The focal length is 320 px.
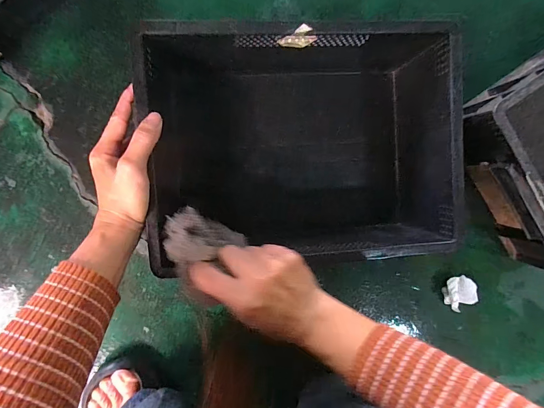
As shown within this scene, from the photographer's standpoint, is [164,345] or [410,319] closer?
[164,345]

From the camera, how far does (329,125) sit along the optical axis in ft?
1.44

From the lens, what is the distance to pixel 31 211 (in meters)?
0.41

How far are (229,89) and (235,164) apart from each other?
9.5 centimetres

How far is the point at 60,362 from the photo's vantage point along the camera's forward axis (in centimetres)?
23.8

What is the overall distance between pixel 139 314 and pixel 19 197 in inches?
8.36

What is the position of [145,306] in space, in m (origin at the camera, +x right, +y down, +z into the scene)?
(-0.171, 0.139, 0.436)

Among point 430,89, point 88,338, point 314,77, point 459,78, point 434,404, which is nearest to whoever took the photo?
point 434,404

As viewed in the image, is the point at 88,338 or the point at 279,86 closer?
the point at 88,338

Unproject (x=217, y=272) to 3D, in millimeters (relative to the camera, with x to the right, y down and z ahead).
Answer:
(-47, 59, 277)

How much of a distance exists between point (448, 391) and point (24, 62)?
55.2 cm

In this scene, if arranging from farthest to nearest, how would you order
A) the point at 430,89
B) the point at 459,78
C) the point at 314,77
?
the point at 314,77, the point at 430,89, the point at 459,78

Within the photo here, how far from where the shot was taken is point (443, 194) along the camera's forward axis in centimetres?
36.4

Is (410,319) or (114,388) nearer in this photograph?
(114,388)

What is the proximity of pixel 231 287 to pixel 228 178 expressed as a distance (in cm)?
19.6

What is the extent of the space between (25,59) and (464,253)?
645 millimetres

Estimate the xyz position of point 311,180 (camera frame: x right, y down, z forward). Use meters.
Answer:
(0.055, -0.032, 0.453)

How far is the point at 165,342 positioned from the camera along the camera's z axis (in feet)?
1.44

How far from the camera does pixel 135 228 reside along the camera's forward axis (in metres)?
0.30

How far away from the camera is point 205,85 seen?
393mm

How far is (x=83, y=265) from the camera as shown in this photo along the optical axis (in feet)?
0.88

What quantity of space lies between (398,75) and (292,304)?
0.34 meters

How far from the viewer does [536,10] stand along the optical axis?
53.1cm
